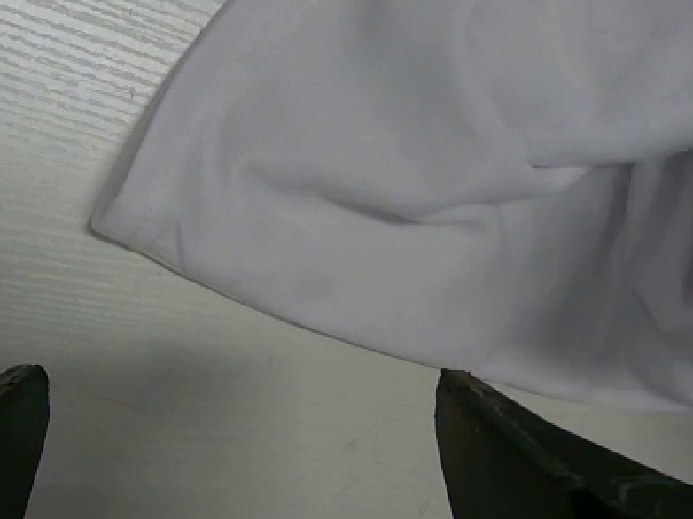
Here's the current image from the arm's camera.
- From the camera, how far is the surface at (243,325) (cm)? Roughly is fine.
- 22 cm.
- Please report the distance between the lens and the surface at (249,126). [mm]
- 211 mm.
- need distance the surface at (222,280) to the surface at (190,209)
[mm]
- 24 mm.
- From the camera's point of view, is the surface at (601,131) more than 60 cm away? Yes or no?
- No.
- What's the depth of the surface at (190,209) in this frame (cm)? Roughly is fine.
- 20 cm.
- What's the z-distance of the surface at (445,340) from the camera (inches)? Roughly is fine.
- 10 in.
